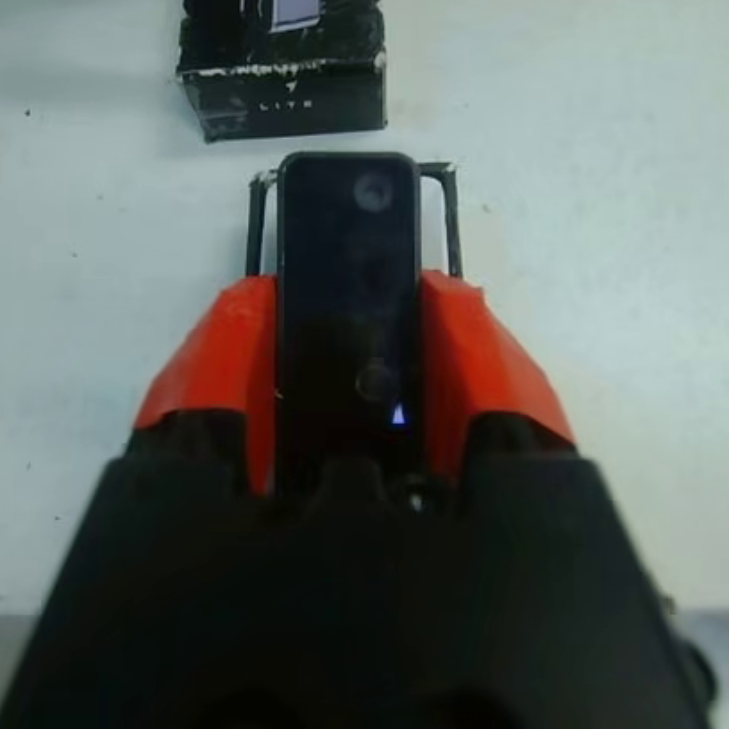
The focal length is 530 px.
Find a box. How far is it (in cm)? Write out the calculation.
Pixel: (281, 31)
Opposite edges: (184, 6), (377, 6)
Apparent size = 377 − 184 = 193 px
Real size ≈ 5.3 cm
Distance = focal length × real size ÷ apparent size = 530 × 5.3 ÷ 193 = 14.6 cm
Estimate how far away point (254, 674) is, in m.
0.043
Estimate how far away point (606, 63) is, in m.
0.159
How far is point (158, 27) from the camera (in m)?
0.178
